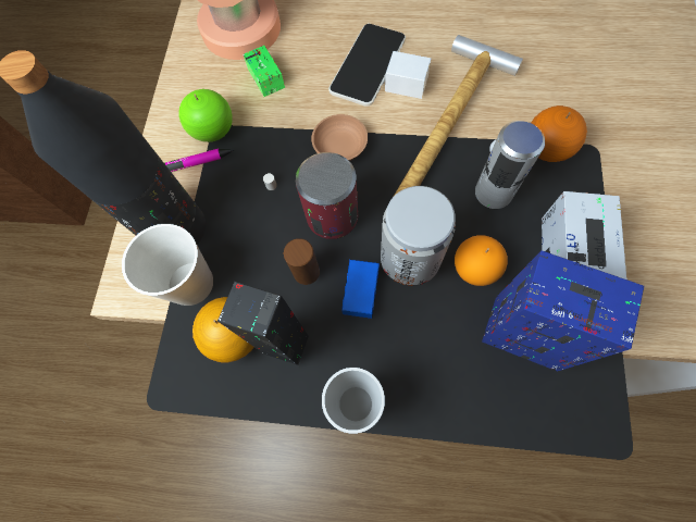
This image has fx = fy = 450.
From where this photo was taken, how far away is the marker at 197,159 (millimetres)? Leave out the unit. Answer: 669
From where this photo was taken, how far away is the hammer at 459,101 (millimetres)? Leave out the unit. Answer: 670
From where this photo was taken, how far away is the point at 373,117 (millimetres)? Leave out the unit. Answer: 700
